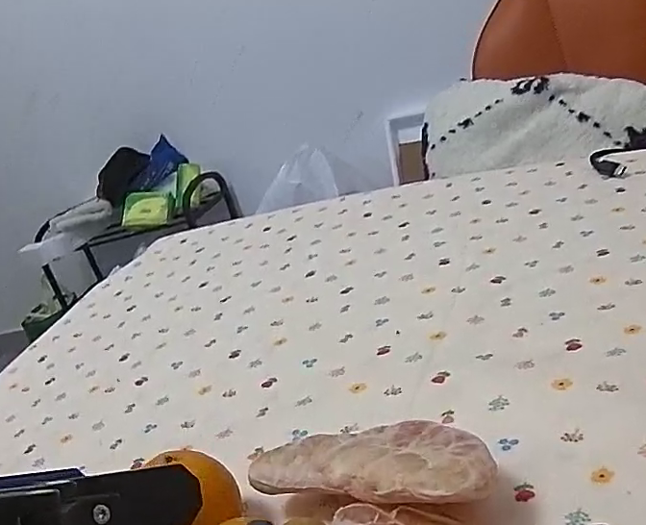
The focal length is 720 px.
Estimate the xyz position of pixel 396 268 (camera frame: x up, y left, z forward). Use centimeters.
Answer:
(-0.3, -4.3, 41.8)

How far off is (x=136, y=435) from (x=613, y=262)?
25.4 centimetres

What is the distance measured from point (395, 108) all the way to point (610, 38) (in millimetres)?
977

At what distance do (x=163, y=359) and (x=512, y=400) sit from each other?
0.721 feet

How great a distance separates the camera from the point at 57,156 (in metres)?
2.27

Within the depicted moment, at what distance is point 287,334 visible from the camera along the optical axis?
0.38 metres

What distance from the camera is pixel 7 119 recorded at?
227.5cm

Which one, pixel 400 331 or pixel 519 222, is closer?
pixel 400 331

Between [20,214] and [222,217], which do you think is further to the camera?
[20,214]

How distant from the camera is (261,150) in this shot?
6.608 feet

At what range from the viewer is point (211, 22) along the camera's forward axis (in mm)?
1892

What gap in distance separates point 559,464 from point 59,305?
7.540 feet

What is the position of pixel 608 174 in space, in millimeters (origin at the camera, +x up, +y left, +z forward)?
(62, -187, 449)

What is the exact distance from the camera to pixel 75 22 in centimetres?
202.3

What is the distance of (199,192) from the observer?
2021 millimetres

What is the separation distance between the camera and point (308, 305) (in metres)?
0.41

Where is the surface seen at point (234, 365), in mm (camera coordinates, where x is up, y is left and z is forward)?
(-53, 47, 372)

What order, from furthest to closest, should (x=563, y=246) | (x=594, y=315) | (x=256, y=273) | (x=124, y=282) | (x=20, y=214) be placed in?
1. (x=20, y=214)
2. (x=124, y=282)
3. (x=256, y=273)
4. (x=563, y=246)
5. (x=594, y=315)

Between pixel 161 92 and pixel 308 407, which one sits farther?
pixel 161 92

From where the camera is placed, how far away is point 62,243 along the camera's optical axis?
209.8 cm

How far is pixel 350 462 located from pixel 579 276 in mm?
172

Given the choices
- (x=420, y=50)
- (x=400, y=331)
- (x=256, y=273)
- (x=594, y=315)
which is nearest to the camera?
(x=594, y=315)

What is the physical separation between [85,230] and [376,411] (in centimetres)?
194.6
